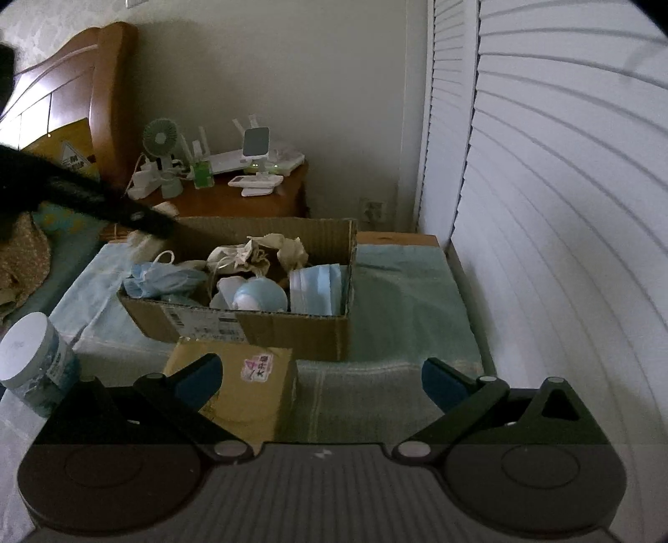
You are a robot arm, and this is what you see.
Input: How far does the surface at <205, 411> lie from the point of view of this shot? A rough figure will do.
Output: 18 centimeters.
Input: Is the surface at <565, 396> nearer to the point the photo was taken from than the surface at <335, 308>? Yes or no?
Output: Yes.
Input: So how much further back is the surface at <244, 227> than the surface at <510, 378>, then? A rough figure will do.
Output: 11 centimeters.
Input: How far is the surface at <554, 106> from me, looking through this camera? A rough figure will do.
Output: 15 centimeters.
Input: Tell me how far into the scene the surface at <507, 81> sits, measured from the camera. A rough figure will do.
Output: 22 centimeters.
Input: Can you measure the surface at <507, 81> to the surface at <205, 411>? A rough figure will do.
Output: 38 centimeters.
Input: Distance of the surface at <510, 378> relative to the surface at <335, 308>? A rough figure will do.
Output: 17 centimeters.
